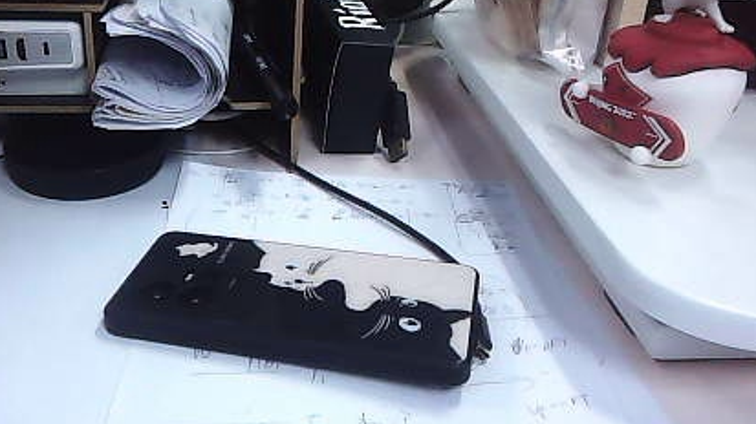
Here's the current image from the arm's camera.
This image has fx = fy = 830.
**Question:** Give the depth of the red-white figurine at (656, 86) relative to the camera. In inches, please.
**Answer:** The camera is 15.2 in from the red-white figurine at (656, 86).

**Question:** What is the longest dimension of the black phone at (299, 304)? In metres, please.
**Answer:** Roughly 0.172 m.

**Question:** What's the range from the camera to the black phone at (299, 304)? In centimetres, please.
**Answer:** Around 38.6 cm.

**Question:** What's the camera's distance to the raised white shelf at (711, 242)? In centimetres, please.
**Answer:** Maybe 36.7 cm.

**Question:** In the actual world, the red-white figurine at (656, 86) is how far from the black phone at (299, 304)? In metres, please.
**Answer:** Straight line: 0.193 m.

